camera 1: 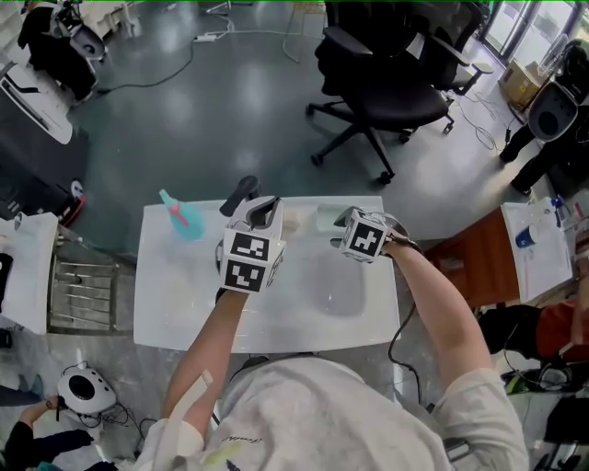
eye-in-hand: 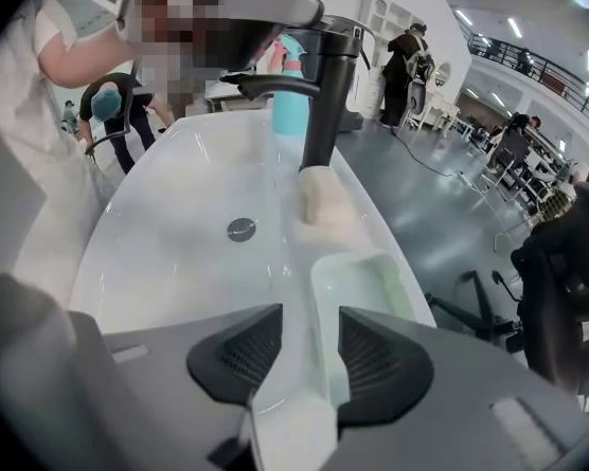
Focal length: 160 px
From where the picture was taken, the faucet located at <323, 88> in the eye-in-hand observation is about 12.8 cm away.
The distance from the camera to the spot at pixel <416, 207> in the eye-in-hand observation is 91.0 cm.
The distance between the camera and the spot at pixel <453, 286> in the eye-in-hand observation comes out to 59.6 cm.
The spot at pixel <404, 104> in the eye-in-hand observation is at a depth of 145.5 cm.
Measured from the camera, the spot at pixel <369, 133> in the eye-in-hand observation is 155.5 cm away.
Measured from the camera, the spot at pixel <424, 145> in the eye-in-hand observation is 161.6 cm away.
